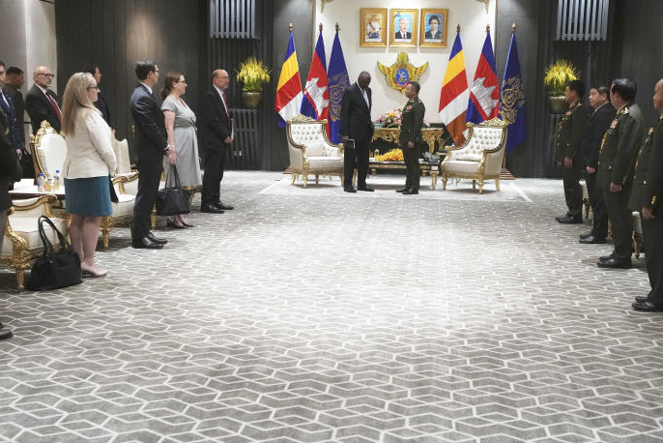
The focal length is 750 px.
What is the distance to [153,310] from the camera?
5072 mm

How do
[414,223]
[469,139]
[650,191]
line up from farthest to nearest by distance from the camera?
[469,139]
[414,223]
[650,191]

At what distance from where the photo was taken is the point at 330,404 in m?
3.53

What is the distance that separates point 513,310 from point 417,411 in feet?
6.67

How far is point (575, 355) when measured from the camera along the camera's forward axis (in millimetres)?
4314

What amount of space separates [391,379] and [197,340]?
49.3 inches

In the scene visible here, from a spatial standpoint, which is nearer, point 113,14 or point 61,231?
point 61,231

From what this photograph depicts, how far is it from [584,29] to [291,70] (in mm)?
5717

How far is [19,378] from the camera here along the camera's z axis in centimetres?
377

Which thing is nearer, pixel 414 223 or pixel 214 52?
pixel 414 223

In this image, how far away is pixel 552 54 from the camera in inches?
579

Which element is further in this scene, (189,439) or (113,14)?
(113,14)

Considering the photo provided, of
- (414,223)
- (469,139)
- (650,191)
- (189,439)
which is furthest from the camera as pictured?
(469,139)

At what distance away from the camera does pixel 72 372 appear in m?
3.87

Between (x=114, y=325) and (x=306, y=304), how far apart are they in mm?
1352

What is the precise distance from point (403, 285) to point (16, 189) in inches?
139

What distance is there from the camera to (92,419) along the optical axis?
130 inches

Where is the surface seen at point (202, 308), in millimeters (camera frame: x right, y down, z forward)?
(-894, 599, 5171)

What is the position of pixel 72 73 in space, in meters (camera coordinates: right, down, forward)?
(-4.94, -2.83, 14.11)

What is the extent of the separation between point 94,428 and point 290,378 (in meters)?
1.04

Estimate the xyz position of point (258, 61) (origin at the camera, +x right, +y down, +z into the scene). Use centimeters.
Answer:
(-151, -331, 1537)

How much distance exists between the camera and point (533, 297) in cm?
563

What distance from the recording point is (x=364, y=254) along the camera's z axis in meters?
7.10
